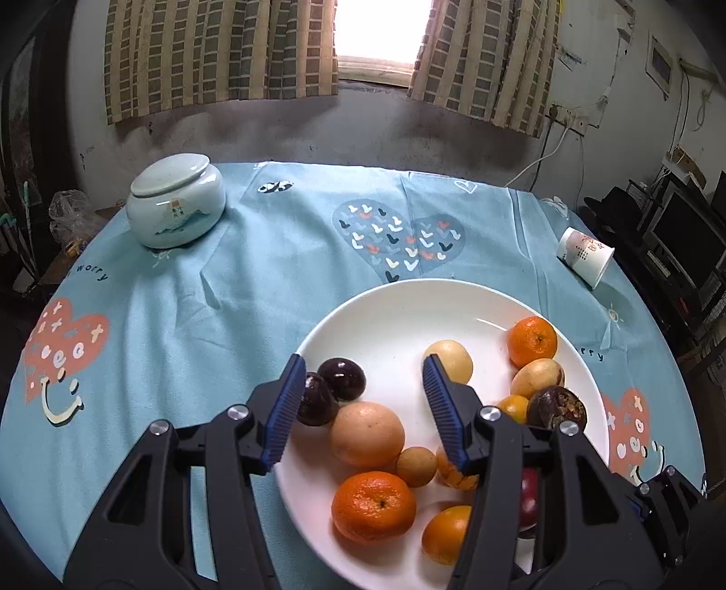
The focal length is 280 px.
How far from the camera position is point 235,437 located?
65 mm

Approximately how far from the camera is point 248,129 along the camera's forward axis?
0.77 m

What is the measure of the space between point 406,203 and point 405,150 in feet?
2.00

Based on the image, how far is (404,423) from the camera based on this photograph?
0.17 m

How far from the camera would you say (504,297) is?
237 mm

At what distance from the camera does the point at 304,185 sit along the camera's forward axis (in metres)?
0.37

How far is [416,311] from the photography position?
0.23 m

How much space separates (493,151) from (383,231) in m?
0.81

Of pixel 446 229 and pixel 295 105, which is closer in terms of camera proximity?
pixel 446 229

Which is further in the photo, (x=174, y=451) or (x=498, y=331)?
(x=498, y=331)

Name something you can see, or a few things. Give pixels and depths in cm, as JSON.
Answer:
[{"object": "paper cup", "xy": [585, 254], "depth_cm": 30.3}, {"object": "lidded pale ceramic jar", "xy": [174, 207], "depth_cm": 24.2}, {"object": "white plate", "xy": [385, 313], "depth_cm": 22.3}]

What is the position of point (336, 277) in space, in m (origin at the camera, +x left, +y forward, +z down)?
(0.025, 0.269, -0.009)

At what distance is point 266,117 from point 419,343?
2.902 ft

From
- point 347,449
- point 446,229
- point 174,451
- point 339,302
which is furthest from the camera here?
point 446,229

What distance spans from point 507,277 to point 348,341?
0.703ft

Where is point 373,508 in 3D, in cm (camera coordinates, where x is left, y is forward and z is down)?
(-0.5, 10.4, 10.8)

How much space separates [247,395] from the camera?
0.18 m

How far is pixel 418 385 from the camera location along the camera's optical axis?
19.8 centimetres
